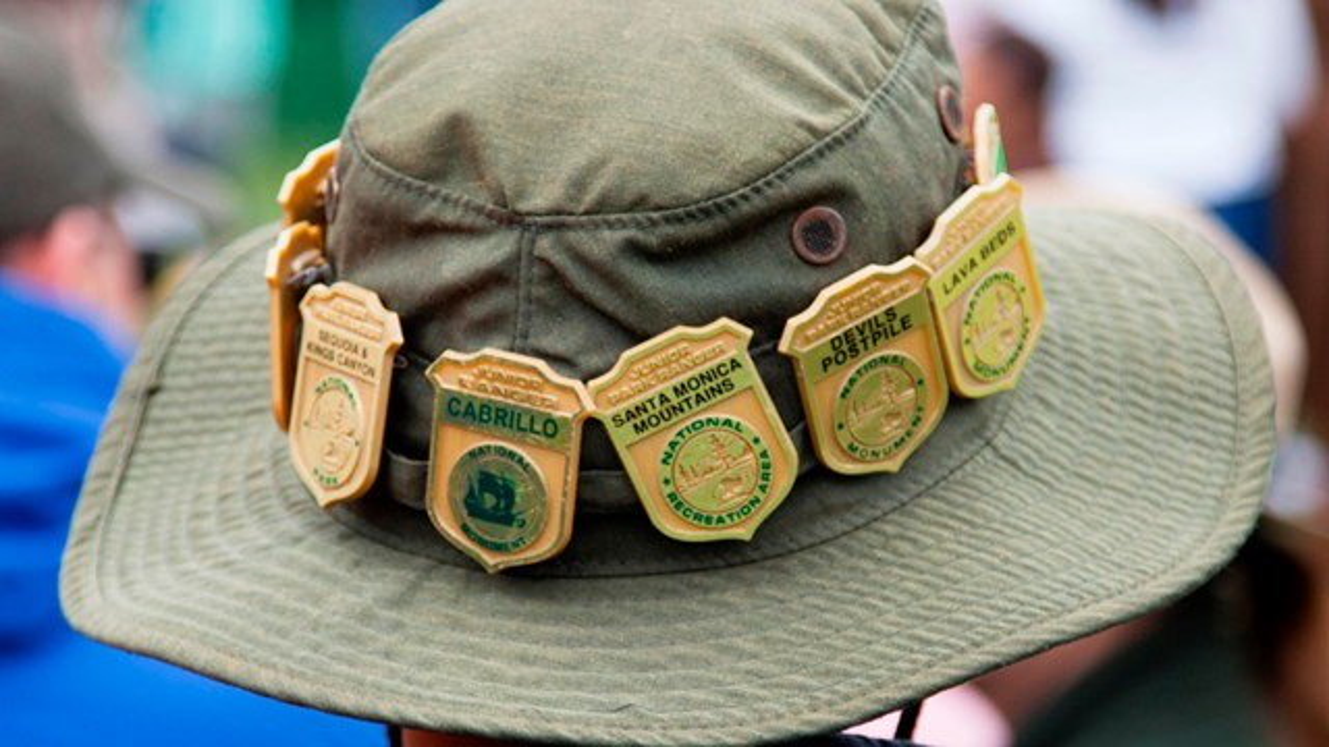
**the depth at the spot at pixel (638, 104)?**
approx. 768 mm

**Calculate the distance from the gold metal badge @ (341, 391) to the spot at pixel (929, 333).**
approx. 159 mm

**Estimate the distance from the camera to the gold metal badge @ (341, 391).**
approx. 813 mm

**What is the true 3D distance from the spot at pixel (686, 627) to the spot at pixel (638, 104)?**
approx. 136 mm

